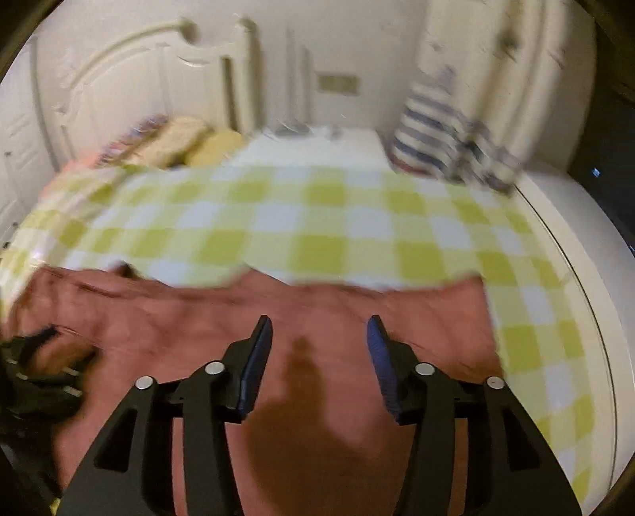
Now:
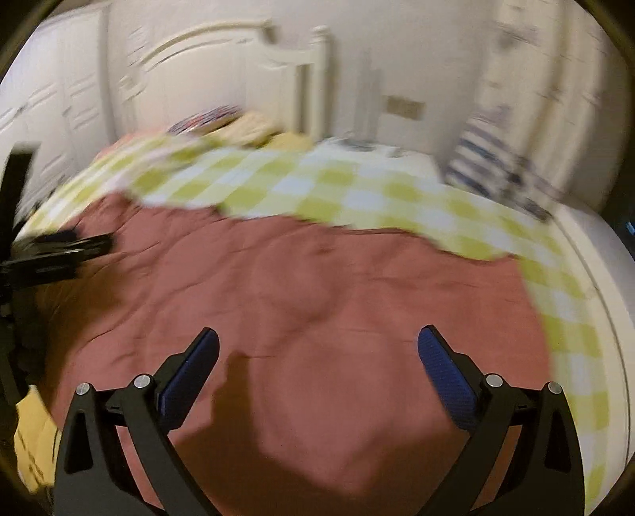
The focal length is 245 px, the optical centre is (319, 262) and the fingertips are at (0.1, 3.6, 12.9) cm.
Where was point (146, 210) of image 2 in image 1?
[70, 280]
